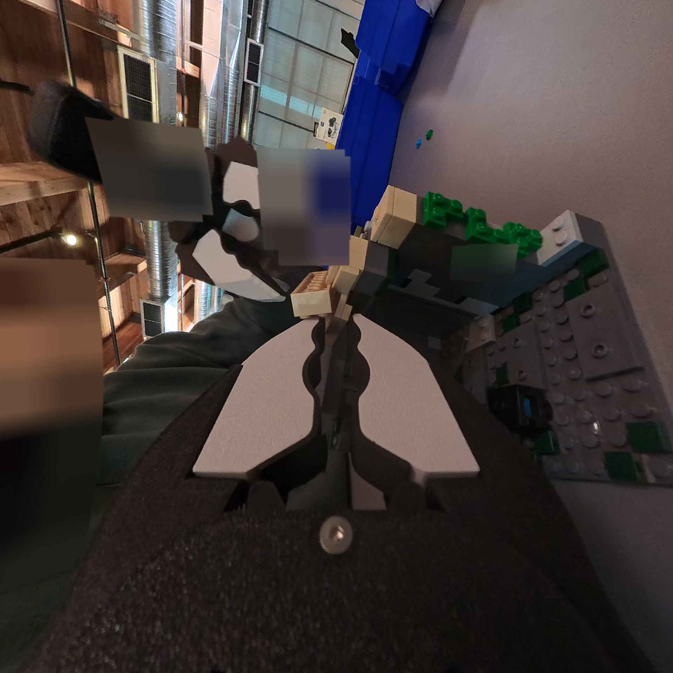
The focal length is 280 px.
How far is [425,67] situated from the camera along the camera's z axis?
1.450 ft

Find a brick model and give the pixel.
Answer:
[437, 276]

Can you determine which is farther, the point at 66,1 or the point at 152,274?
the point at 152,274

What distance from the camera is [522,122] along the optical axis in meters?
0.180

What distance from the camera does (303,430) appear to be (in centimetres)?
7.2

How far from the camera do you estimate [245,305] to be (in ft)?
1.457

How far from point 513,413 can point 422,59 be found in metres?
0.624

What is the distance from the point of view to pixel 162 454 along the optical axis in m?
0.067

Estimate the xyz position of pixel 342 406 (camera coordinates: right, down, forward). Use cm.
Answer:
(0.3, 3.6, 14.7)

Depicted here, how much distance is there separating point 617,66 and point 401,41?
0.494 meters

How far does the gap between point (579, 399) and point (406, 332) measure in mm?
94

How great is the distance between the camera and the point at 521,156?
173mm

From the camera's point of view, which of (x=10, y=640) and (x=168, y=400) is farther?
(x=168, y=400)

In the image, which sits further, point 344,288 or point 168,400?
point 168,400

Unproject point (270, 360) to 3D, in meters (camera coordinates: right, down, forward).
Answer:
(-0.023, 0.008, 0.097)

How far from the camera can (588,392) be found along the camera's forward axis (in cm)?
9.7

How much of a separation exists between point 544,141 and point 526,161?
0.012 meters

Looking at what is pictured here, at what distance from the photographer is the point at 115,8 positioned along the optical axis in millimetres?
2921
